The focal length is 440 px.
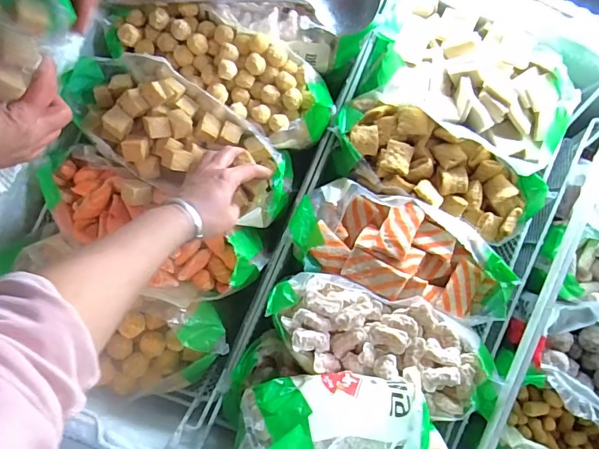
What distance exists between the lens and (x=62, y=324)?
0.961ft

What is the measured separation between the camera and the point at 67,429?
0.509 meters

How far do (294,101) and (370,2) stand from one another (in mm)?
146

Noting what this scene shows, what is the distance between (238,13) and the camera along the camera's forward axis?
0.549m

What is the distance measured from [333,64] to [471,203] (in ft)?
0.850

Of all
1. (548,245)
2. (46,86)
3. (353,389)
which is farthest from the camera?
(548,245)

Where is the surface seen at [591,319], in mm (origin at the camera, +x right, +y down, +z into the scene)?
(378, 123, 554)

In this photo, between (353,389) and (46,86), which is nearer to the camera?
(46,86)

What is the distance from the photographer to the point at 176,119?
529 millimetres

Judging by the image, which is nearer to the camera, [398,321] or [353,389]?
[353,389]

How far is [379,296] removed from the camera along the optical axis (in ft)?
1.784

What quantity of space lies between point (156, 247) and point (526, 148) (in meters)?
0.470

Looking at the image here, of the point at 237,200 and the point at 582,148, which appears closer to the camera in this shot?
the point at 237,200

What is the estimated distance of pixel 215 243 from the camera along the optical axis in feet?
1.852

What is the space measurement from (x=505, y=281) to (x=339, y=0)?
1.340 feet

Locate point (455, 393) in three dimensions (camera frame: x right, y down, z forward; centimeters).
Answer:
(19.5, 21.0, 54.3)

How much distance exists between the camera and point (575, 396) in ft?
1.820

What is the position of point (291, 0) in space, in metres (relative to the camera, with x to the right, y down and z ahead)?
(-0.009, -0.282, 0.550)

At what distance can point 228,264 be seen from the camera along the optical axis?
0.568 metres

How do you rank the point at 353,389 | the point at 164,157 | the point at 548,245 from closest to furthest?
the point at 353,389 → the point at 164,157 → the point at 548,245

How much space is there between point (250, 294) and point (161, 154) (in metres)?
0.248

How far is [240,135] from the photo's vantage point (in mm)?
559

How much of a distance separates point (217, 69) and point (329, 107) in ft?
0.488
